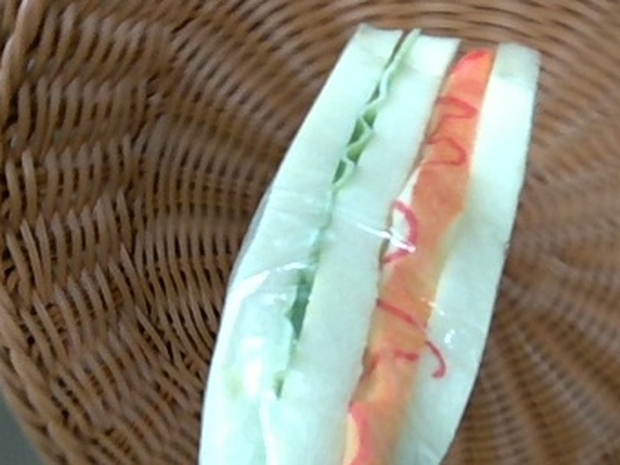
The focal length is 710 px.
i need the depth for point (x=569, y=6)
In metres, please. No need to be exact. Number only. 0.22
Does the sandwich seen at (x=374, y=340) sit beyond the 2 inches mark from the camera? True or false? true
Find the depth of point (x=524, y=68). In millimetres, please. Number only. 148
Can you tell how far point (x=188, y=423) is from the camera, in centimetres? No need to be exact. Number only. 27
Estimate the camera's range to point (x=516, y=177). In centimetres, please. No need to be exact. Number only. 14
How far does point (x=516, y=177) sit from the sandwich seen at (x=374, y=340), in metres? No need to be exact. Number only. 0.05
